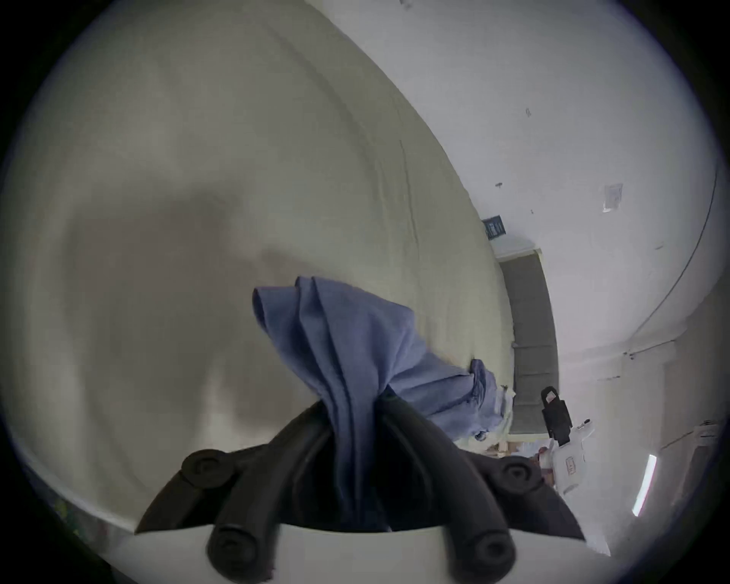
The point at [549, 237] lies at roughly 1.09 metres from the camera.
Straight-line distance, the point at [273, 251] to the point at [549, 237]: 1.66 metres.
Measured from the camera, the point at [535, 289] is 1.06 metres away.
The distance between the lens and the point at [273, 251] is 0.13 metres.
